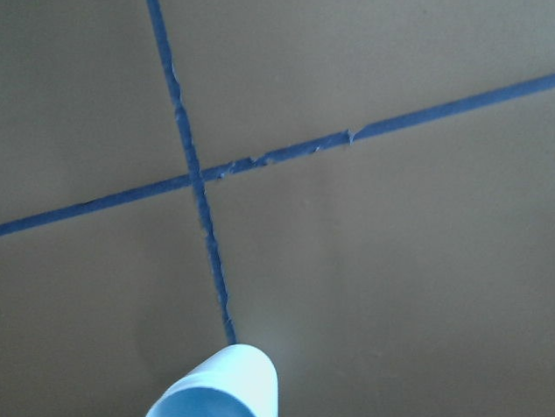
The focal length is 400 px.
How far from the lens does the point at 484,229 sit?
1.001 feet

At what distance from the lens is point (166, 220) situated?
33.7 centimetres

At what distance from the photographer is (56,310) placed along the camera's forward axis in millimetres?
351

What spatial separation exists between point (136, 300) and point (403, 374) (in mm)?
227

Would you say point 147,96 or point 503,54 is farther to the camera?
point 147,96

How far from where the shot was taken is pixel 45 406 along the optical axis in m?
0.356

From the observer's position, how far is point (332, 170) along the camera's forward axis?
0.316 meters

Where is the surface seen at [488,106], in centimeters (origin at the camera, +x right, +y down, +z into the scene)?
(15.8, -7.6, 30.1)

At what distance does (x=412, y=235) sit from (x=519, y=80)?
13.8cm

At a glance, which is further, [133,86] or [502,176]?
[133,86]

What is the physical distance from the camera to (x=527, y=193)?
0.983ft

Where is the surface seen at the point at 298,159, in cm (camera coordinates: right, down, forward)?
(1.6, -3.9, 31.9)

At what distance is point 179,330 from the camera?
339mm

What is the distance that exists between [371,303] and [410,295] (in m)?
0.030

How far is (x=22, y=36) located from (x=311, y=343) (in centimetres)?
35.6

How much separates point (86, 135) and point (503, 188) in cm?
33.7

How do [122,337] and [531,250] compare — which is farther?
[122,337]

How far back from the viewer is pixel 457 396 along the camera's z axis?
1.039 feet

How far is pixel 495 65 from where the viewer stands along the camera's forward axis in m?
0.299

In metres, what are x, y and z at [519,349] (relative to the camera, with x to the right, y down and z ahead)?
(0.185, 0.108, 0.309)

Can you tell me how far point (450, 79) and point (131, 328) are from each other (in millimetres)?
325
